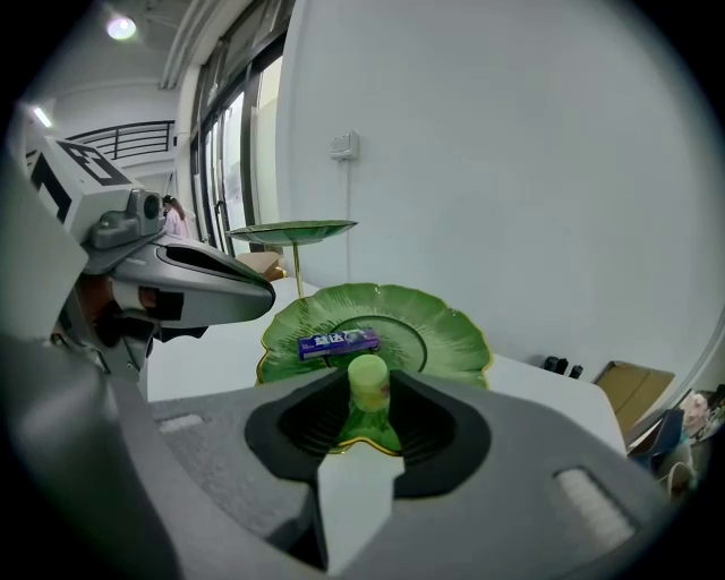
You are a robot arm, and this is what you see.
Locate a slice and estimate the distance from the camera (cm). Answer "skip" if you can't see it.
skip

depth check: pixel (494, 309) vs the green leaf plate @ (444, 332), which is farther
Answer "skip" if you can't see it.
Pixel (494, 309).

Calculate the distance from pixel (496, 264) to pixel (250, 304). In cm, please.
Approximately 51.3 cm.

